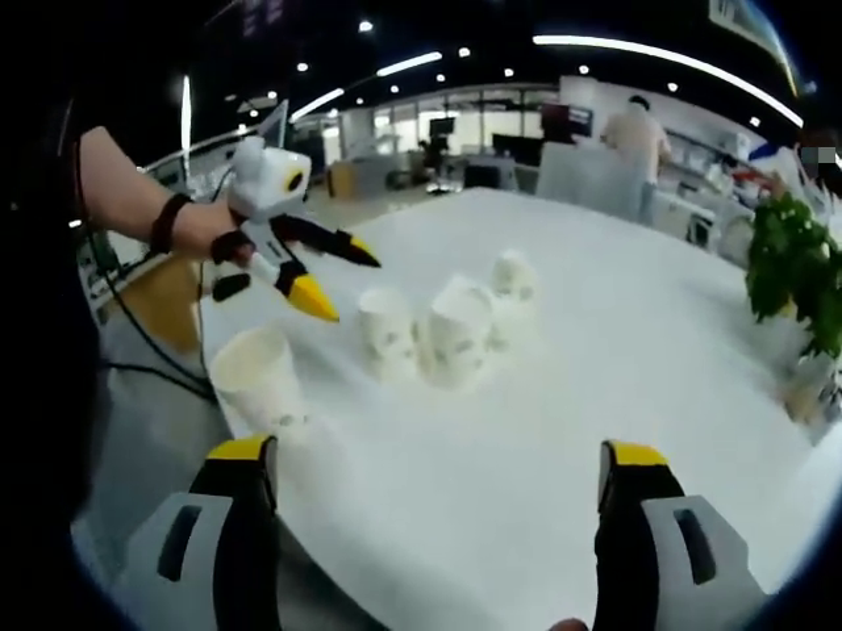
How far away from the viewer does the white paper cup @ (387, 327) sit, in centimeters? 25.4cm
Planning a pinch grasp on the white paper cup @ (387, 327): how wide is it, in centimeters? 5.0cm
